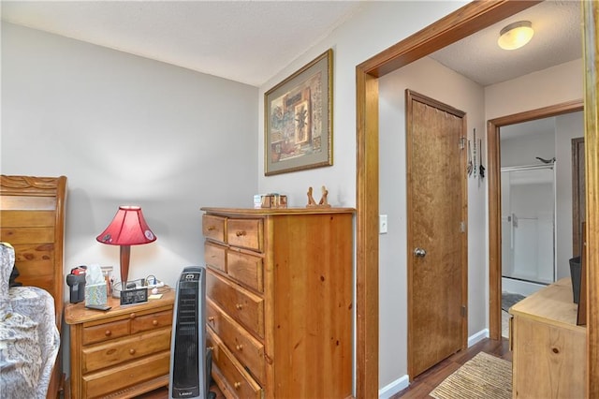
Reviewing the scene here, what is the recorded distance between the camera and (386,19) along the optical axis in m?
1.51

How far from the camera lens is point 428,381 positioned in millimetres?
2000

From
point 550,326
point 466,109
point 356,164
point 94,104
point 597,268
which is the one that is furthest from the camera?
point 466,109

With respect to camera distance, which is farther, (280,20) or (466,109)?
(466,109)

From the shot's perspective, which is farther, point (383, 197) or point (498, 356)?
point (498, 356)

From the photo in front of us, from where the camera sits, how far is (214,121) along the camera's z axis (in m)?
2.52

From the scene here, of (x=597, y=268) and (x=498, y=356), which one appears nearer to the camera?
(x=597, y=268)

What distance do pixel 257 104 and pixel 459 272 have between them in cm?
239

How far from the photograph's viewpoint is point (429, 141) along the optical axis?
2139mm

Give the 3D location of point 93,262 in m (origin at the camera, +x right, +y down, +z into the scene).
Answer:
(-1.50, 0.46, 2.02)

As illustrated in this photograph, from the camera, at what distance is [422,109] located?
2094 millimetres

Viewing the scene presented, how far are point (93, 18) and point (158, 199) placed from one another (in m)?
1.26

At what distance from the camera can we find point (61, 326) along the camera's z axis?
71.6 inches

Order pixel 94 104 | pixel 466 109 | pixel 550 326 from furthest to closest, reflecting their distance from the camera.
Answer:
pixel 466 109 > pixel 94 104 > pixel 550 326

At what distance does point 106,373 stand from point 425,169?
253 centimetres

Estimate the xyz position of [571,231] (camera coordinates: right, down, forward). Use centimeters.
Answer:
(311, 37, 319)

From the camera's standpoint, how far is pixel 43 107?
6.12 feet

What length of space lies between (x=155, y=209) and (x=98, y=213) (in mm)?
375

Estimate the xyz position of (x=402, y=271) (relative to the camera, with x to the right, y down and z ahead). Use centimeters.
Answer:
(71, 49, 192)

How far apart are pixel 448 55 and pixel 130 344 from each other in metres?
3.03

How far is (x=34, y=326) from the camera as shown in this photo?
4.29 feet

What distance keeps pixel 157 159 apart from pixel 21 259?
1036 mm

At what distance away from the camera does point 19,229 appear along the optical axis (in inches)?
65.9
